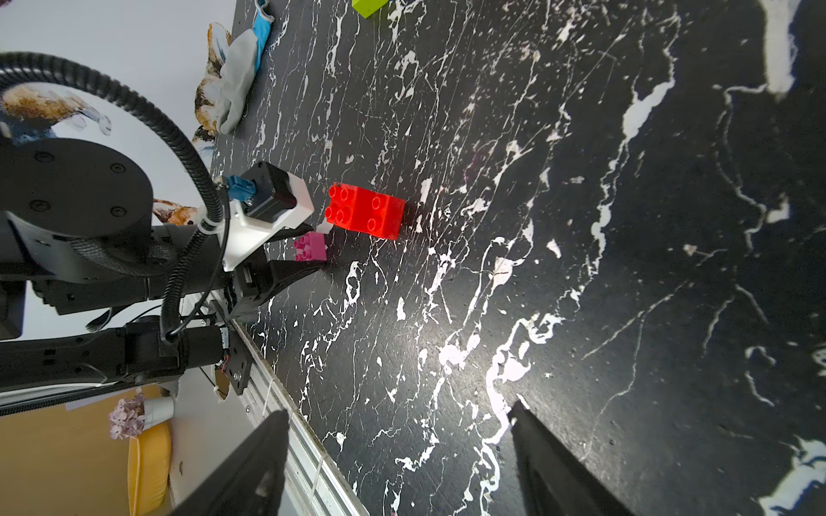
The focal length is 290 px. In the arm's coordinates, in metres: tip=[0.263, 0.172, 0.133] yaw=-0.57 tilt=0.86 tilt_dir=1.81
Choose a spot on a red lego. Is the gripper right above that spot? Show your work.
Red lego: pixel (368, 212)
Going straight down, the gripper lands at: (526, 359)
Offset right in the image ~ -0.103 m
Offset up in the image ~ 0.098 m
Image right, in the arm's axes = (cos(yaw), sin(yaw)) = (cos(-0.57), sin(-0.57)) = (0.842, -0.540)
Image up, in the arm's axes = (-sin(yaw), cos(yaw)) = (0.540, 0.842)
Move = offset right * image right + offset up * image up = -0.103 * (0.842, -0.540) + 0.098 * (0.540, 0.842) = (-0.034, 0.138) m
New position = tip + move = (0.263, 0.172) + (-0.034, 0.138) = (0.229, 0.310) m
Length of the move = sqrt((-0.034)**2 + 0.138**2) = 0.142 m
Lined up (within 0.02 m)? 0.142 >= 0.02, so no
